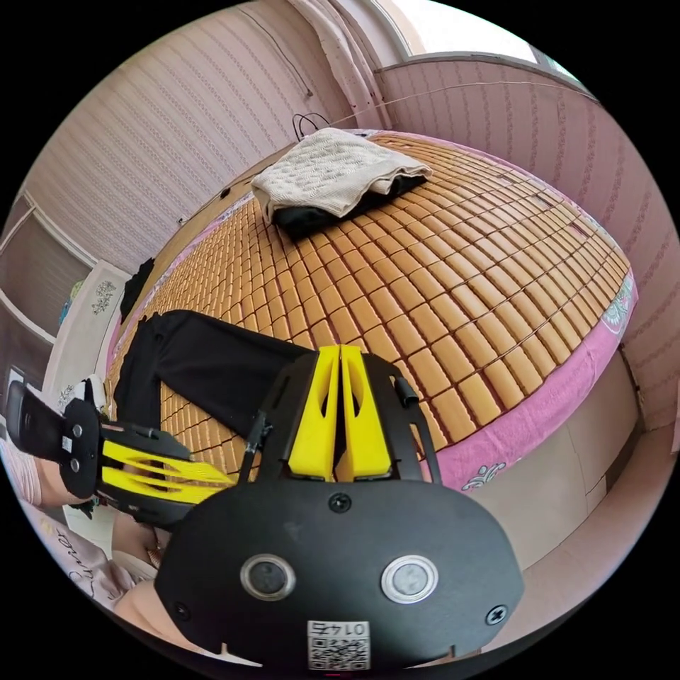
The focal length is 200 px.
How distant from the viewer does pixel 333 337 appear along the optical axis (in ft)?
0.808

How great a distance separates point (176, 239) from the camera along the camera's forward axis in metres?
1.187

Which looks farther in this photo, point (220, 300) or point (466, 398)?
point (220, 300)

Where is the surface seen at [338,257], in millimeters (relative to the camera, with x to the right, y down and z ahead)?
(-5, -143, 304)

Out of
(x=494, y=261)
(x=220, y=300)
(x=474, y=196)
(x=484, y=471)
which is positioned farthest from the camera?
(x=220, y=300)

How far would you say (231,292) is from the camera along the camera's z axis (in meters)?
0.394

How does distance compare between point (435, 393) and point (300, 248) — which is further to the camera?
point (300, 248)

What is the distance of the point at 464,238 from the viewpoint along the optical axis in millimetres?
234

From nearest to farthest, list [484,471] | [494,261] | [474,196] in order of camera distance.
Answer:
[484,471] → [494,261] → [474,196]

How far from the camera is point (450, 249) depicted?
9.25 inches

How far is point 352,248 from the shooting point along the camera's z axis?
30.0cm

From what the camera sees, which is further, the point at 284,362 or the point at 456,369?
the point at 284,362

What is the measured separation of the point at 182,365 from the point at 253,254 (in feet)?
1.013

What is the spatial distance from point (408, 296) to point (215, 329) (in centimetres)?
36.5

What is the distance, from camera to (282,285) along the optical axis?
328mm

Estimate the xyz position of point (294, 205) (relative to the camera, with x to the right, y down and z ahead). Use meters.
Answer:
(-0.096, -0.287, 0.339)

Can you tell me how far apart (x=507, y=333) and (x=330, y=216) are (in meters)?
0.344

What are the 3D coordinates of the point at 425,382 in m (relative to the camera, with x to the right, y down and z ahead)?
(0.084, 0.037, 0.186)

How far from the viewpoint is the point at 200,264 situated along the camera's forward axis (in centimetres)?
58.2

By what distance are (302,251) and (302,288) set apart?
0.313 feet

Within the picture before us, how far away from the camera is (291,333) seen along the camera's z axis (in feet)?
0.908

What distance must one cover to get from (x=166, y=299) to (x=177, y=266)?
0.259m

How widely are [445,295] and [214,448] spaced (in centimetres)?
40.0
